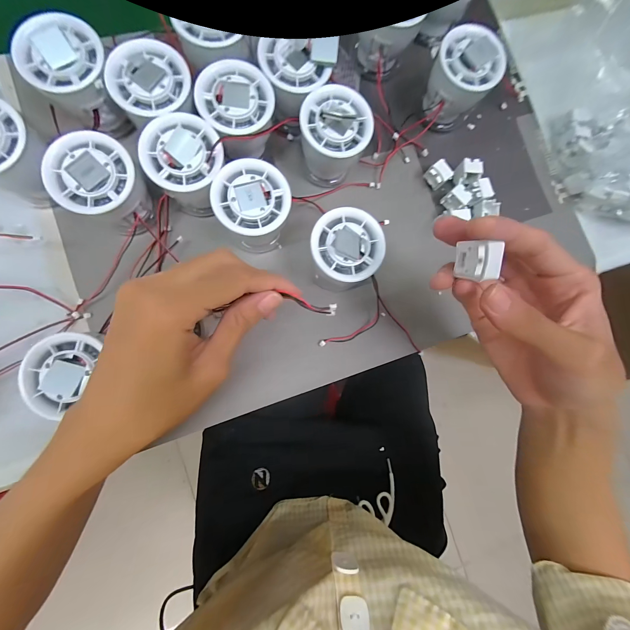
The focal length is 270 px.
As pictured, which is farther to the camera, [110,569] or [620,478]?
[620,478]

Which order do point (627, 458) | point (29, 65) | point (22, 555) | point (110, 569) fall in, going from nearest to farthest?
point (22, 555) < point (29, 65) < point (110, 569) < point (627, 458)

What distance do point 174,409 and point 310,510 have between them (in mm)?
298

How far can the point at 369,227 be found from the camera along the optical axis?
0.215 metres

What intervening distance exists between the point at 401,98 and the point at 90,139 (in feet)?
0.926

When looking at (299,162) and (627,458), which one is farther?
(627,458)

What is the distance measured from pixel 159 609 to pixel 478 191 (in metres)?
0.679

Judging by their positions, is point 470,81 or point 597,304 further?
point 470,81

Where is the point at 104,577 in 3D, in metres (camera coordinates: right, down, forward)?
(-0.287, 0.357, 0.372)

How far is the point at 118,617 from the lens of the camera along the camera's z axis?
370 mm

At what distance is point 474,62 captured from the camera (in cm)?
23.0

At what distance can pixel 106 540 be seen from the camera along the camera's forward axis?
38.2cm

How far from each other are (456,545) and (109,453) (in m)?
1.283

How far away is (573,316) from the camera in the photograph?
15.9cm

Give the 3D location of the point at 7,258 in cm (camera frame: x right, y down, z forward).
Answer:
(-26.2, -4.8, 23.3)

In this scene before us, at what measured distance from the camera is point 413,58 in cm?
27.4

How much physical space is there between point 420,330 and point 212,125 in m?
0.248

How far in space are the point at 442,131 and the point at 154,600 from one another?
0.722 m

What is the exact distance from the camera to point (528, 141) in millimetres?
294

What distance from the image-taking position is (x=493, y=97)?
289 millimetres

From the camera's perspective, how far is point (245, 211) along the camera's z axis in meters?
0.201

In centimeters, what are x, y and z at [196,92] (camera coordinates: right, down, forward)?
(-8.8, -16.5, 20.2)

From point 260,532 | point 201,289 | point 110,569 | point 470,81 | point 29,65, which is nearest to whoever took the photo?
point 201,289
